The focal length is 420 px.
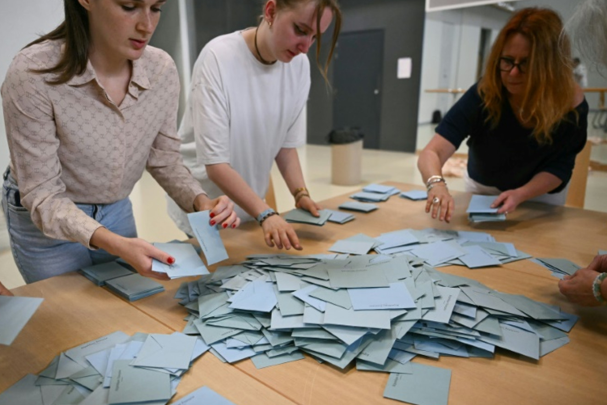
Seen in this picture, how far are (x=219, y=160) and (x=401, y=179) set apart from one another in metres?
4.06

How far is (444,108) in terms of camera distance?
6584 mm

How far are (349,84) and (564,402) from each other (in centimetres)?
729

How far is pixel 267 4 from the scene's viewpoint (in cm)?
138

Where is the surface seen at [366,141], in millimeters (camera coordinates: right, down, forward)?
(1136, -1086, 7609)

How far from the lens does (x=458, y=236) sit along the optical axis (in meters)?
1.48

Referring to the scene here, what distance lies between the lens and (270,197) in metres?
2.11

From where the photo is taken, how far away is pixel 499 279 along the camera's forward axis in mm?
1171

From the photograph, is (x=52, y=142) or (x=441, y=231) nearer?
(x=52, y=142)

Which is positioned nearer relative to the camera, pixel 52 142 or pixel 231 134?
pixel 52 142

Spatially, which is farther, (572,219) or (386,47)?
(386,47)

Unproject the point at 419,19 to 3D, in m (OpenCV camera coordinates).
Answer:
(1.79, -2.82, 6.57)

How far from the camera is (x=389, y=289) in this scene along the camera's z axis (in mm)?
968

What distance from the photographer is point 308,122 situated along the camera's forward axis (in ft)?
27.5

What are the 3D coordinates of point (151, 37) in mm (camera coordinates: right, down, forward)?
(-420, -458, 1176)

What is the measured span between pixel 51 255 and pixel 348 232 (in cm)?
94

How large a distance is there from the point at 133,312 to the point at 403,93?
21.9ft

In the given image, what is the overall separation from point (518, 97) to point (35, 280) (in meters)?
1.81

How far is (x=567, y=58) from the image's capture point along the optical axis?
1.45 meters

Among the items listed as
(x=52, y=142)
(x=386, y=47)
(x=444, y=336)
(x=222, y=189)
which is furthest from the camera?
(x=386, y=47)

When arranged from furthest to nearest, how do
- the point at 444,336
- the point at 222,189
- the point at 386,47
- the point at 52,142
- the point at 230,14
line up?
1. the point at 386,47
2. the point at 230,14
3. the point at 222,189
4. the point at 52,142
5. the point at 444,336

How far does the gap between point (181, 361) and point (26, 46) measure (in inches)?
33.3

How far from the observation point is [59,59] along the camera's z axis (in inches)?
40.8
